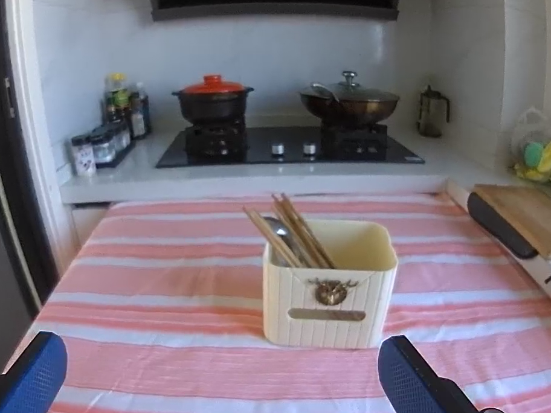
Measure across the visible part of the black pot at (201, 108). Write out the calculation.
Physical size ~ 19.6 cm
Edges: (180, 108), (246, 105)
Size in pixels = sqrt((246 - 180)**2 + (108 - 105)**2) = 66 px
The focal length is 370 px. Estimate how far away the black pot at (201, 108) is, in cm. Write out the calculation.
Distance from the camera = focal length * physical size / size in pixels = 370 * 19.6 / 66 = 109.9 cm
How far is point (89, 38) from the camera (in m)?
1.070
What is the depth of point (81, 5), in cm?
98.0
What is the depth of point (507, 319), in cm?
43.9
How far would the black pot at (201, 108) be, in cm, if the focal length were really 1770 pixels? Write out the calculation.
Distance from the camera = focal length * physical size / size in pixels = 1770 * 19.6 / 66 = 525.6 cm
